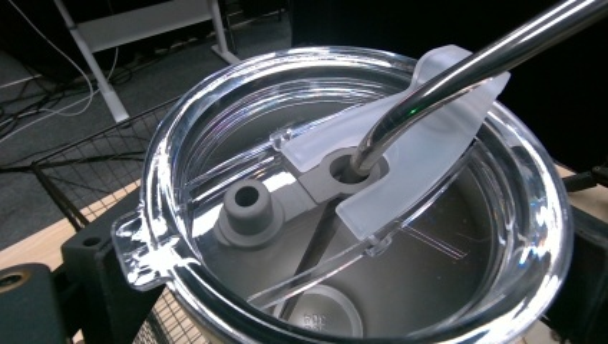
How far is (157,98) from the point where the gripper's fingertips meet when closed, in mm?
1889

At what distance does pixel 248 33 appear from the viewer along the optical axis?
230.9cm

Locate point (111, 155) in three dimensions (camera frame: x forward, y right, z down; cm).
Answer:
(141.1, -88.1, -7.7)

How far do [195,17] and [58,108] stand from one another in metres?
0.923

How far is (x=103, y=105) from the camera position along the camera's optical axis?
169.0 centimetres

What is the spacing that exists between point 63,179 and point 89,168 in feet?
0.343

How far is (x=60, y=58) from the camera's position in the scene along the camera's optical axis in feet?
5.531

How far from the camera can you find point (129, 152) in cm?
144.2

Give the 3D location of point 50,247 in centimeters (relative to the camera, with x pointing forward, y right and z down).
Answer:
(38.9, -32.0, 9.5)

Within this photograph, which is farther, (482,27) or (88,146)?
(88,146)

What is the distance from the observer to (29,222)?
1.183 metres

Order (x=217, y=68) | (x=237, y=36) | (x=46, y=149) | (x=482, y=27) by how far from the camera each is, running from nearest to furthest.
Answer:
(x=482, y=27) → (x=46, y=149) → (x=217, y=68) → (x=237, y=36)

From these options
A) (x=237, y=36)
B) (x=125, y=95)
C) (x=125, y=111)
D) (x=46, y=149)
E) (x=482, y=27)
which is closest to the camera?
(x=482, y=27)

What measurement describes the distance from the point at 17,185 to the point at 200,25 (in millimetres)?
1505

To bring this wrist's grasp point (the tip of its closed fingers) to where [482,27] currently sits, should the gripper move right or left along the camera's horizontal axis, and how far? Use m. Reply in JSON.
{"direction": "right", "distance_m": 0.411}

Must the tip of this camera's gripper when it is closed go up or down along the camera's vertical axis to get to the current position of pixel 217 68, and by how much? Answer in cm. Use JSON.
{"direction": "up", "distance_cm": 67.0}

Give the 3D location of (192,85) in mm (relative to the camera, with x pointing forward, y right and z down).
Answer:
(1841, -660, -517)

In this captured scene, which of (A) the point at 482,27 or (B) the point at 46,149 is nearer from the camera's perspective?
(A) the point at 482,27

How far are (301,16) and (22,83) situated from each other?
1.676 meters

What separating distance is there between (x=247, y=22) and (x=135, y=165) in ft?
5.208

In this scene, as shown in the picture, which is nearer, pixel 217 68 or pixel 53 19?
pixel 53 19

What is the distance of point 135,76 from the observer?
1.910m

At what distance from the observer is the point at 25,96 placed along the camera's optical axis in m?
1.760

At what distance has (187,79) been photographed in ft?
6.183

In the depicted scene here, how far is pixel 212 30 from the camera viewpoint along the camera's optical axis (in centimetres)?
228.8

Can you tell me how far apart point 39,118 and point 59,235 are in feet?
5.488

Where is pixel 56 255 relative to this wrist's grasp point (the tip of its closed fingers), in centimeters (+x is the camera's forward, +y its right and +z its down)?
(26.7, -31.5, 9.6)
